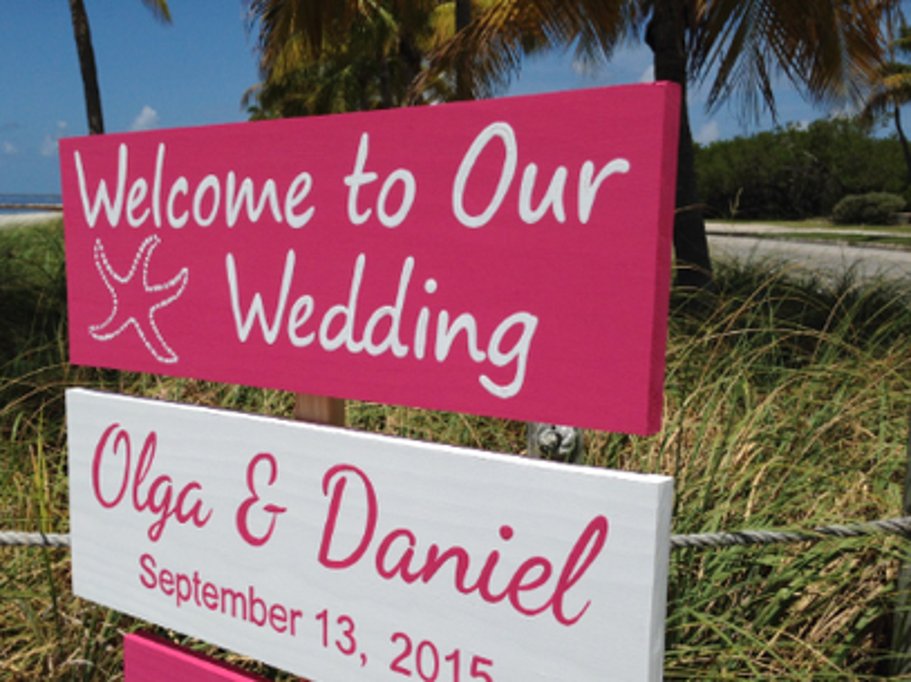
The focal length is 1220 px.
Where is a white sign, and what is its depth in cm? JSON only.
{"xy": [390, 571], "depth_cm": 108.1}
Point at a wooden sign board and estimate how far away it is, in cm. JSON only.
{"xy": [392, 253], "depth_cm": 107.3}
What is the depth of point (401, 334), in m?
1.07
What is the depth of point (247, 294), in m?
1.17
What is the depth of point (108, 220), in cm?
127.2
